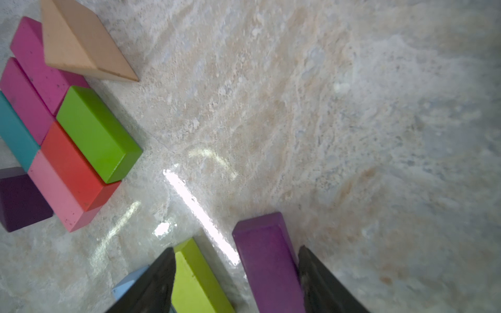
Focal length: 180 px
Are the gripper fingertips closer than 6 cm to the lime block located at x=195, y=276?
Yes.

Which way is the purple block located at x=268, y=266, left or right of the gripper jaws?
Right.

